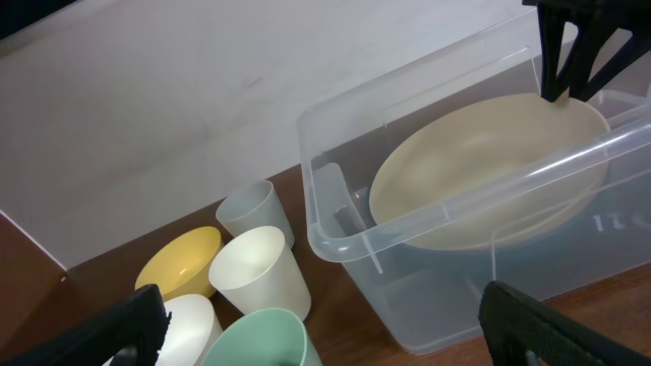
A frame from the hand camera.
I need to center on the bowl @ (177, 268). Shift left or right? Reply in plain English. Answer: Going by the photo, left.
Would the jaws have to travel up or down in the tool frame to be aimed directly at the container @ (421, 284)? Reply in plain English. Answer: It's down in the gripper's frame.
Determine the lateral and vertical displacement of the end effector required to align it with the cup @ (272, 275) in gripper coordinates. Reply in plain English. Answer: Shift 4.4 centimetres left and 11.2 centimetres down.
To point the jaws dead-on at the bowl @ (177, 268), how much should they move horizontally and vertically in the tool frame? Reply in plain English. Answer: Go 20.6 centimetres left and 23.2 centimetres down.
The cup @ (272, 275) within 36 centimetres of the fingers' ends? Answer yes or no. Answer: Yes
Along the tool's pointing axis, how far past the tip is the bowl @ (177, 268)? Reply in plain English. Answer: Still 28.3 centimetres.
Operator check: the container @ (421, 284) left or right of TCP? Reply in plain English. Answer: right
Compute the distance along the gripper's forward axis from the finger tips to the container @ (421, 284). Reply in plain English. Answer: Around 8.1 centimetres forward.
